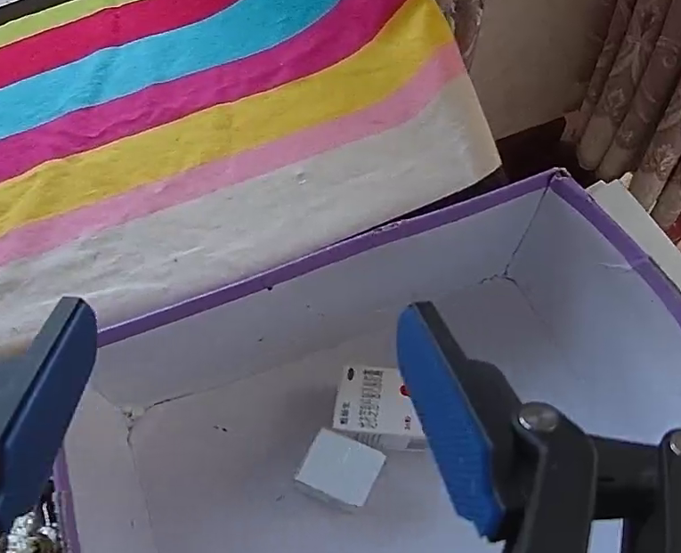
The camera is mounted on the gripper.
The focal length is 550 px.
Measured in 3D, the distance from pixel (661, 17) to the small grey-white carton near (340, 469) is 82.3 centimetres.
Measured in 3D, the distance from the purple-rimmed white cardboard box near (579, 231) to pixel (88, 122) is 31.5 centimetres.
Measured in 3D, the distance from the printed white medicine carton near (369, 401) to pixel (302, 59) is 22.8 centimetres.
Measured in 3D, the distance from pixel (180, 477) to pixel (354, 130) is 23.7 centimetres.
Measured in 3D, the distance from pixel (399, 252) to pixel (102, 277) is 15.6 centimetres.
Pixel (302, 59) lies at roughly 35.4 centimetres from the camera.
